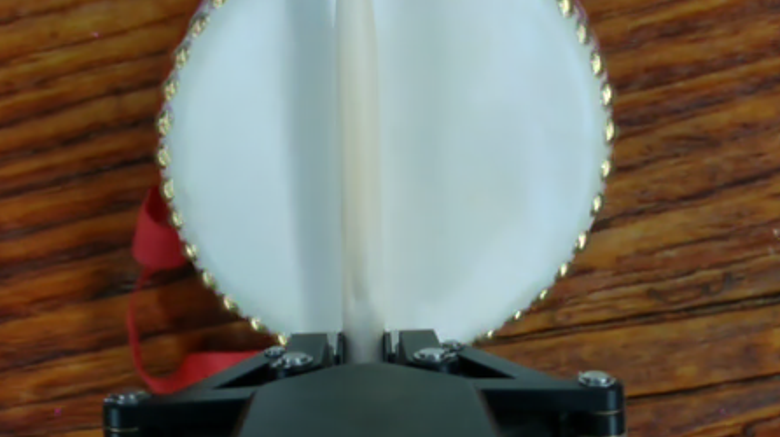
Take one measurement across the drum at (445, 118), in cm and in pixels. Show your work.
Physical size ~ 16.0 cm
Edges: (163, 110), (611, 123)
Size in the image = sqrt((611 - 163)**2 + (123 - 110)**2) = 448 px
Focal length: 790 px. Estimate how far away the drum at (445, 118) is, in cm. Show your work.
Depth = focal length * physical size / size in the image = 790 * 16.0 / 448 = 28.2 cm
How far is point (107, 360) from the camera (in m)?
0.413
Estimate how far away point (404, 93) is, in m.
0.276
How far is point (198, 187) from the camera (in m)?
0.283
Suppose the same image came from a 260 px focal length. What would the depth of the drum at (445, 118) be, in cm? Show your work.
Depth = focal length * physical size / size in the image = 260 * 16.0 / 448 = 9.3 cm
